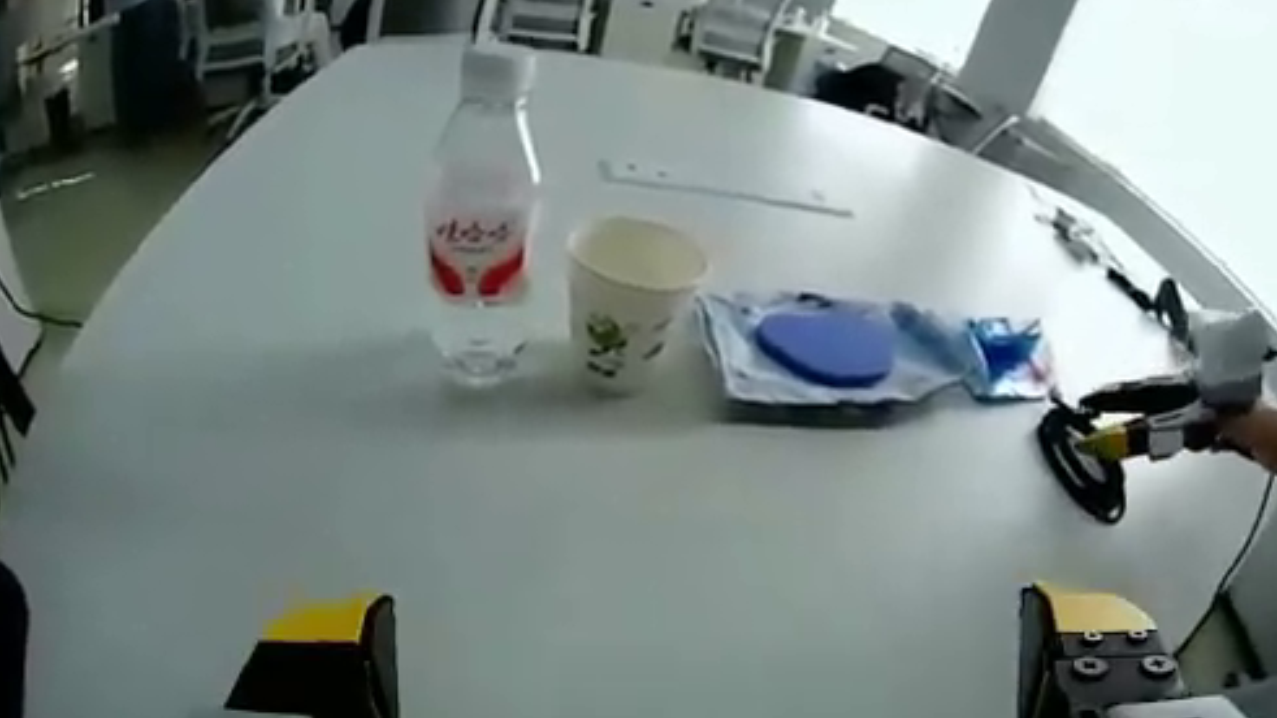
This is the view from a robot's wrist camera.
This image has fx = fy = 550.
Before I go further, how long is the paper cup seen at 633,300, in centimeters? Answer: approximately 9.1 cm
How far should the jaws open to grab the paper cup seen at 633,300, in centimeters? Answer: approximately 6.1 cm
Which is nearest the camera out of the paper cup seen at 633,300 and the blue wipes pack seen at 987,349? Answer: the paper cup
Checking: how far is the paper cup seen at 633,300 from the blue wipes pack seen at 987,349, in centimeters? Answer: approximately 32.3 cm
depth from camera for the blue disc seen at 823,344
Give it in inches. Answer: approximately 15.0 in
